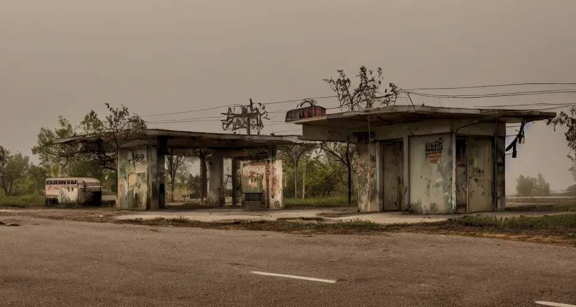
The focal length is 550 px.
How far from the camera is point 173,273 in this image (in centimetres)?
782

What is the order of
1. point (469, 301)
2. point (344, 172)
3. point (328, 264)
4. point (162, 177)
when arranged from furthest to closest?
point (344, 172)
point (162, 177)
point (328, 264)
point (469, 301)

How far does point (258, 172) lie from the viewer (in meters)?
28.2

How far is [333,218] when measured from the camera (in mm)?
19250

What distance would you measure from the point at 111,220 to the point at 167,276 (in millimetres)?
13180

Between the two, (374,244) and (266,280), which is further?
(374,244)

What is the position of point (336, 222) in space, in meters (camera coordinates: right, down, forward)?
(1.49, 2.13, 16.86)

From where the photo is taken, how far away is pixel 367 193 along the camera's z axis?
23219 mm

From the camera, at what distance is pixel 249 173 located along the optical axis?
2847cm

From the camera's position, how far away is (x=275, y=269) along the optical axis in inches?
321

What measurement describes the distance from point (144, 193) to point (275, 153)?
8732 millimetres

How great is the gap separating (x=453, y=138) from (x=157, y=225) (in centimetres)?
1089

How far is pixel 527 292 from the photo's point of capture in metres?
6.16

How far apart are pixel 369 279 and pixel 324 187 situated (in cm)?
3973

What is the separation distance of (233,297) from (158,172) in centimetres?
2304

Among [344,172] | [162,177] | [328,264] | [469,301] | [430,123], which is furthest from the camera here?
[344,172]

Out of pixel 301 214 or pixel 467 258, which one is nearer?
pixel 467 258

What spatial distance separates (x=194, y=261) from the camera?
8.98 metres

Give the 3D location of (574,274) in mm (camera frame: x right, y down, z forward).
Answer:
(3774, 1593, 7223)

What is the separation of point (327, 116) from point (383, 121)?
2273 millimetres

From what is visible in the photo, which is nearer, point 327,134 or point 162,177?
point 327,134

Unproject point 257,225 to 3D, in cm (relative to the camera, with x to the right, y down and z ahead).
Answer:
(-97, 225, 1722)

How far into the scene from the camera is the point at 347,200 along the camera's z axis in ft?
115
